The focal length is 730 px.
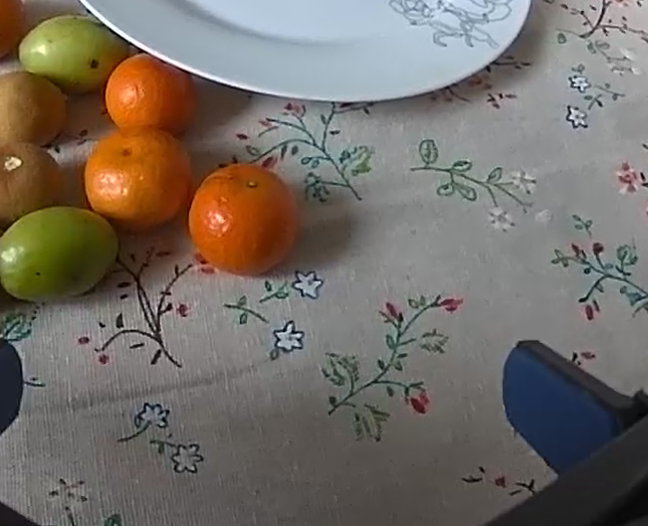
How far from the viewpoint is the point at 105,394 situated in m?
0.20

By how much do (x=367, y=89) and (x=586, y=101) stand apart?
0.10 m

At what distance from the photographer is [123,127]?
0.23 metres

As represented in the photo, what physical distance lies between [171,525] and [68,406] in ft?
0.14

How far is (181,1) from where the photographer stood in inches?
10.13

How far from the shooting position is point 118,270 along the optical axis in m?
0.22

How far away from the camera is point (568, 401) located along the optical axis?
0.11m

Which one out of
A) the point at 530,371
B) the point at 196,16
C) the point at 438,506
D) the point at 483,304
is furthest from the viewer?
the point at 196,16

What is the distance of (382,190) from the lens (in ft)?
0.82

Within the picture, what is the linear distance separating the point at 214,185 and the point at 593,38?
0.634 ft

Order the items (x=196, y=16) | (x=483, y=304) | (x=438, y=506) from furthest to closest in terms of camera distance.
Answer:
(x=196, y=16), (x=483, y=304), (x=438, y=506)

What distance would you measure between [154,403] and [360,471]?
6.0 centimetres

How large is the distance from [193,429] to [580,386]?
120 millimetres

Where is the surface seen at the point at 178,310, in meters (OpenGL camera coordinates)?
(-0.042, -0.014, -0.215)

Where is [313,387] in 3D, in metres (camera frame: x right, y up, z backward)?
(-0.003, -0.036, -0.212)

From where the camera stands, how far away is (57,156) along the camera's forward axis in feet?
0.76

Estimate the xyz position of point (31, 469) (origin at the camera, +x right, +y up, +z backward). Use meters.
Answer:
(-0.078, -0.058, -0.185)

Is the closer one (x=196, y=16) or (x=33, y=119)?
(x=33, y=119)

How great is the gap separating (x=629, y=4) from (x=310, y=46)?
176 millimetres

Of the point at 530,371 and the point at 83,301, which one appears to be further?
the point at 83,301

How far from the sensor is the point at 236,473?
0.641 ft

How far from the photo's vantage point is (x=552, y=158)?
266 millimetres
